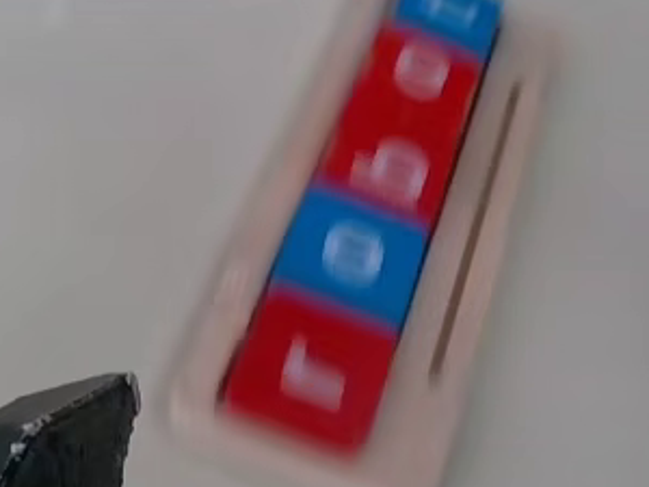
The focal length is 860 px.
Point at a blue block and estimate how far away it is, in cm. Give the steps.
Location: (349, 254)
Edge pixels: (289, 231), (416, 280)
Size in pixels = sqrt((416 - 289)^2 + (280 - 231)^2) = 136 px
Real size ≈ 3.0 cm
Distance from the camera = focal length * real size / size in pixels = 860 * 3.0 / 136 = 19.0 cm
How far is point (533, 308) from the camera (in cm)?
20.4
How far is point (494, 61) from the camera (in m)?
0.239
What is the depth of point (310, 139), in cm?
21.1
